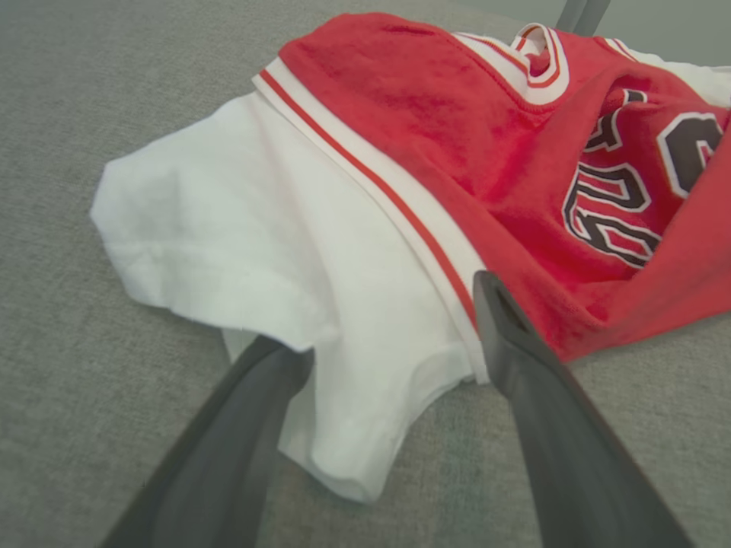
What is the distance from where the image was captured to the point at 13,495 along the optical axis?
0.10 m

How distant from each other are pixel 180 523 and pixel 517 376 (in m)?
0.06

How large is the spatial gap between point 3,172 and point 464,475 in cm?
19.6

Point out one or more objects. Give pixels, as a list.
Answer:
- white sleeve [266,236]

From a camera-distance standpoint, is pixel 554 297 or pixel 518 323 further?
pixel 554 297

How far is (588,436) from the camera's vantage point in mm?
60

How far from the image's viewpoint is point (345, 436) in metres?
0.10

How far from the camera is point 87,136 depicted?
15.5 centimetres

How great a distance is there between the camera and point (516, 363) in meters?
0.08

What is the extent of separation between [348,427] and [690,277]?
12.8cm

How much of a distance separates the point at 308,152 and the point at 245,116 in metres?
0.03

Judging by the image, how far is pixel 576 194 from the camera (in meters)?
0.15

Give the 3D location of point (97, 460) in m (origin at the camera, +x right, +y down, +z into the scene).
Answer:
(-0.071, 0.049, 0.100)

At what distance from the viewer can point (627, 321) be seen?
119 millimetres

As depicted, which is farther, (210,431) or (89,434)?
(89,434)

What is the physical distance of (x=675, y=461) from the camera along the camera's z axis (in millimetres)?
109

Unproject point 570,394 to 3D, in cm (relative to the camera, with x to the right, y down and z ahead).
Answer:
(3.8, 2.2, 6.6)

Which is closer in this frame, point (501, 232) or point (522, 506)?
point (522, 506)
